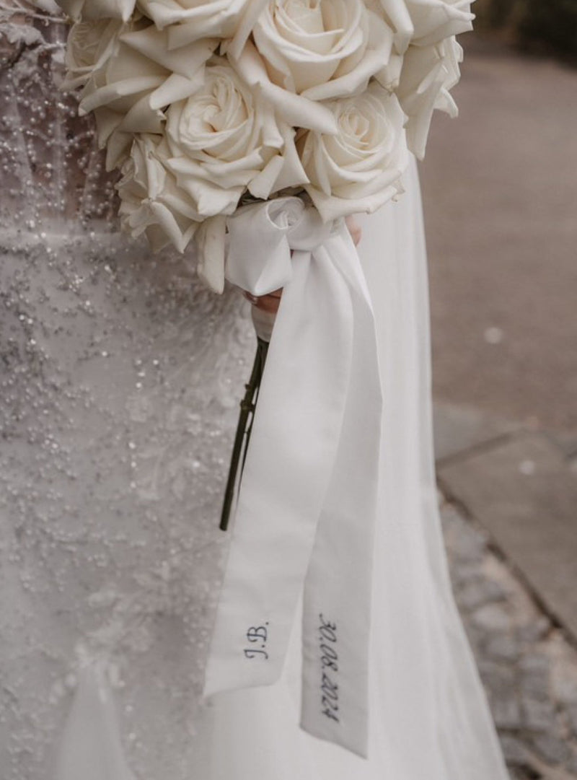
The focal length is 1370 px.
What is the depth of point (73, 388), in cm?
95.0
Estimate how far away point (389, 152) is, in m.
0.847
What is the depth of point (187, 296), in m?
0.956
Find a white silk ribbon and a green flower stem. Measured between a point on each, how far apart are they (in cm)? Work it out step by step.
White silk ribbon: pixel (306, 474), depth ≈ 91.4 cm
Green flower stem: pixel (243, 430), depth ≈ 99.0 cm
Offset across the image ≈ 5.2 cm
Depth offset = 99.0 - 91.4 = 7.6 cm
Distance = sqrt(offset across the image^2 + depth offset^2) = sqrt(5.2^2 + 7.6^2) = 9.2 cm
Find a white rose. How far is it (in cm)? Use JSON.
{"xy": [228, 143], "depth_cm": 82.3}
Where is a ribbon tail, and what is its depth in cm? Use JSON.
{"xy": [344, 548], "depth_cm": 96.9}
